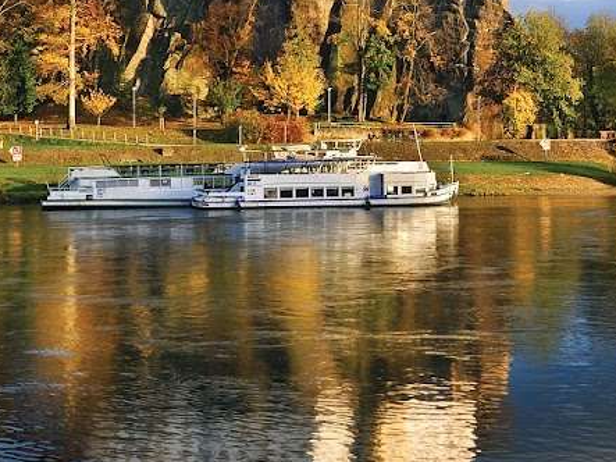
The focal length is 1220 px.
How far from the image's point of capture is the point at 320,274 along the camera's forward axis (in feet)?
132

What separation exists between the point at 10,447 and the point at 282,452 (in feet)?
13.0

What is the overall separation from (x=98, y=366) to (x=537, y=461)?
1064 cm

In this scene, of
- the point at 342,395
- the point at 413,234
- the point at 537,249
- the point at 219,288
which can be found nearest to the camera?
the point at 342,395

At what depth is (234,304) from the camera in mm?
33357

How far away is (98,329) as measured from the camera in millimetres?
29275

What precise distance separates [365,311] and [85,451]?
47.2 ft

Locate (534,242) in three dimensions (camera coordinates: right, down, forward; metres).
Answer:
(9.46, 0.53, 50.25)

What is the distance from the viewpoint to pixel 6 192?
261 feet

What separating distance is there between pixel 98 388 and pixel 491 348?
320 inches

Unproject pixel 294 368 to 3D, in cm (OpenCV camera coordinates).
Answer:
(-23, 263, 2384)

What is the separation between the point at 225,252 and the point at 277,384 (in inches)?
1035

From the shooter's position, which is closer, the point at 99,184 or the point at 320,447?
the point at 320,447

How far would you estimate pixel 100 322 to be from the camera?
30.4 meters

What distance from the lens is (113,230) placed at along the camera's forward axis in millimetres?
60143

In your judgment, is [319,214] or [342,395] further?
[319,214]

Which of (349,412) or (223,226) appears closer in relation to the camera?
(349,412)

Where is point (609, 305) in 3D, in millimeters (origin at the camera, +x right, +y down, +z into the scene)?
(7910, 1982, 31408)

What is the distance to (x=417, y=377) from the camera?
22.6 m

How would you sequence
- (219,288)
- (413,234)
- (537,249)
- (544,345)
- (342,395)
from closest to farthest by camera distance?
(342,395)
(544,345)
(219,288)
(537,249)
(413,234)

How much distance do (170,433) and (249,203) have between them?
56727 millimetres

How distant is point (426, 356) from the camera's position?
24680 mm

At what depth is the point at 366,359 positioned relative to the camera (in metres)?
24.5
